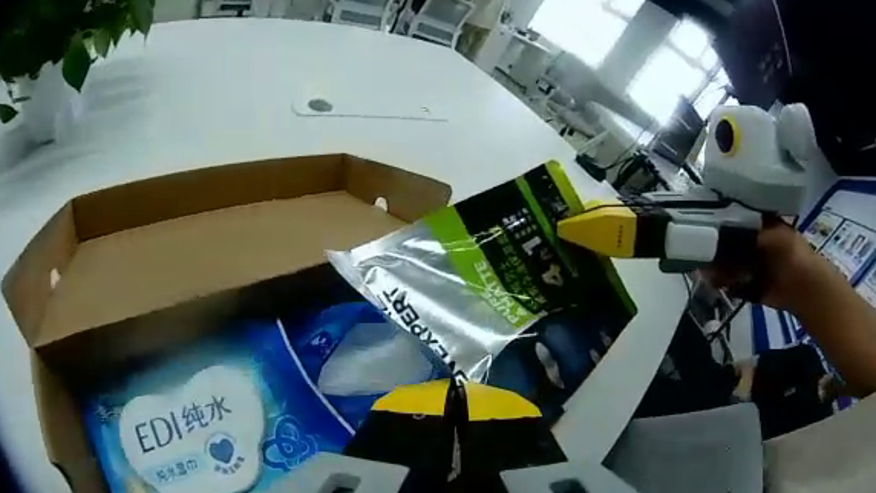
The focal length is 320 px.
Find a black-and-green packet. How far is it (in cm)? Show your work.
Pixel: (483, 268)
Endpoints: (450, 207), (507, 343)
Span in pixels = sqrt((507 - 450)^2 + (343 - 207)^2) = 147 px
Real span: about 7.5 cm
Distance from the camera = focal length * real span / span in pixels = 320 * 7.5 / 147 = 16.3 cm
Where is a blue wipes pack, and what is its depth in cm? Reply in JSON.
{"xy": [235, 388], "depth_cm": 13.4}
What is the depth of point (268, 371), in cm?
14.8
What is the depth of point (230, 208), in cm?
23.5
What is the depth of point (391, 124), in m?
0.497
